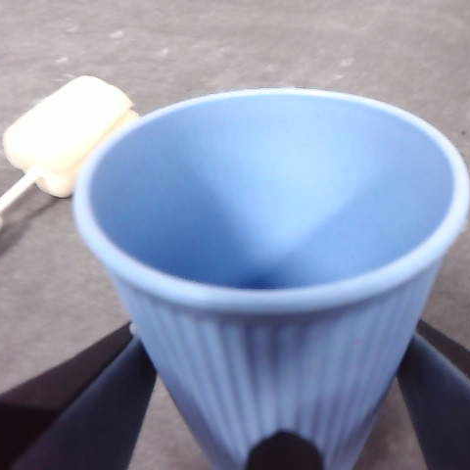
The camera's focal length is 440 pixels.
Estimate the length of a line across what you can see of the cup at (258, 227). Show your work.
True size ≈ 8.2 cm
Edges: (177, 406), (321, 91)
Size in pixels = sqrt((321 - 177)^2 + (406 - 91)^2) = 346 px
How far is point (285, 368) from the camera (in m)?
0.070
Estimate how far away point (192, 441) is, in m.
0.177
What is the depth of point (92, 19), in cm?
52.1
